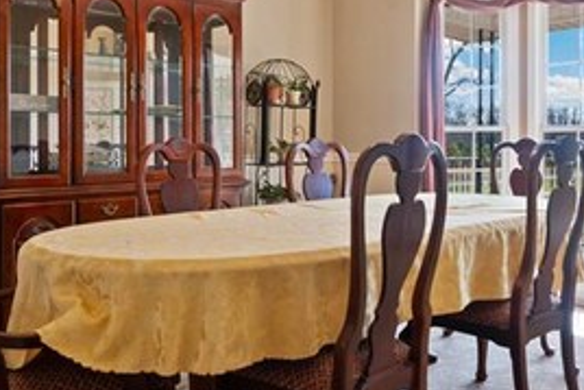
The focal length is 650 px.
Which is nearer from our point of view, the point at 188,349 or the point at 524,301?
the point at 188,349

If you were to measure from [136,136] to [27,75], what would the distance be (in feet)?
2.12

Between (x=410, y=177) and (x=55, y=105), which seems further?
(x=55, y=105)

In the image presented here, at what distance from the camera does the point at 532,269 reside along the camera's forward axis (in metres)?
2.28

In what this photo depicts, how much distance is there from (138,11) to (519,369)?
103 inches

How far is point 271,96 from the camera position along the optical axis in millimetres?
4579

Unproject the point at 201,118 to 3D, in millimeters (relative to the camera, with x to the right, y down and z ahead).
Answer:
(-533, -462, 3888)

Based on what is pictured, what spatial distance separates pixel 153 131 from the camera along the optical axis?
3711mm

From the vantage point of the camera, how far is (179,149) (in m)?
2.88

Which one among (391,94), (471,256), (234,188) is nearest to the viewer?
(471,256)

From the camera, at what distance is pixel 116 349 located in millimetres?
1555

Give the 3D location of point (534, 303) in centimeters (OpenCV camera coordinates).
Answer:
(89, 39, 241)

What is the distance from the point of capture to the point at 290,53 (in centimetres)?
493

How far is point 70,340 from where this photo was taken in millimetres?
1571

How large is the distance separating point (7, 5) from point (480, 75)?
10.5 feet

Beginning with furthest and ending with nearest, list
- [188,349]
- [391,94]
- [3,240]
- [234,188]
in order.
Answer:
1. [391,94]
2. [234,188]
3. [3,240]
4. [188,349]

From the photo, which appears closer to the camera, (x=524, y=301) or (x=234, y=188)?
(x=524, y=301)

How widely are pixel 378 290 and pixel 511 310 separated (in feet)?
2.43

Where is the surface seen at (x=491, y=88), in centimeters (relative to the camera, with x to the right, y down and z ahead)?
(147, -79, 472)

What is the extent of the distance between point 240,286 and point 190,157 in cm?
161

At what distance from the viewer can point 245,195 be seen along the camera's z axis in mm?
4478

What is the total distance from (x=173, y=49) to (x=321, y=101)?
1.70 m

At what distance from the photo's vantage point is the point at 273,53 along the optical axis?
190 inches
